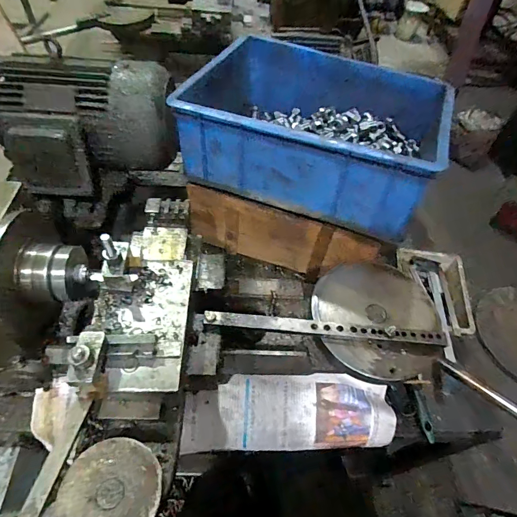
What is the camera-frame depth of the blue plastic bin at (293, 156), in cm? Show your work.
Edges: (166, 99), (445, 168)
Physical size across the view ≈ 49.7 cm
Size in the image = √((445 − 166)² + (168 − 99)²) = 287 px
Focal length ≈ 370 px
Distance = focal length × physical size ÷ size in the image = 370 × 49.7 ÷ 287 = 64.1 cm
